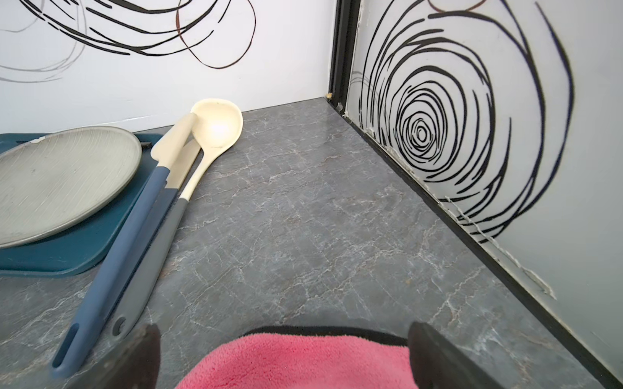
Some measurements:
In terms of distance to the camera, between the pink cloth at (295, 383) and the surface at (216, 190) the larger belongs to the surface at (216, 190).
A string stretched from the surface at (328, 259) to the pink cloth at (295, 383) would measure 10.4 cm.
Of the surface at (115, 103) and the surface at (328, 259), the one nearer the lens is the surface at (328, 259).
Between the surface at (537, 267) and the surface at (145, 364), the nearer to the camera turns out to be the surface at (145, 364).
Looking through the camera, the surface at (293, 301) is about 21.6 cm away.
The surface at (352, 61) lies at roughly 48.2 cm from the camera.
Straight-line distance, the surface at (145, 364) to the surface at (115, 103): 45.7 cm.
